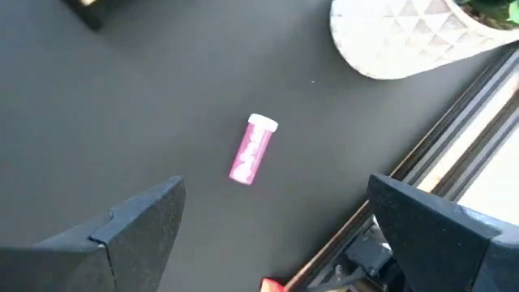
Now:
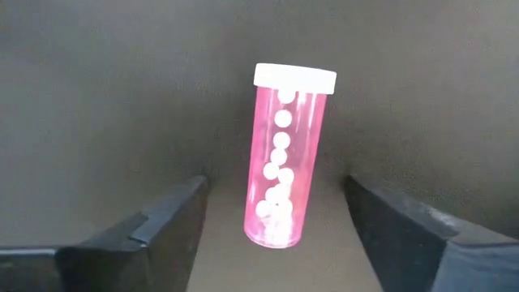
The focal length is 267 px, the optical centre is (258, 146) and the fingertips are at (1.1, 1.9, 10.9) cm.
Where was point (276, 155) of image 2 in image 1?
[248, 151]
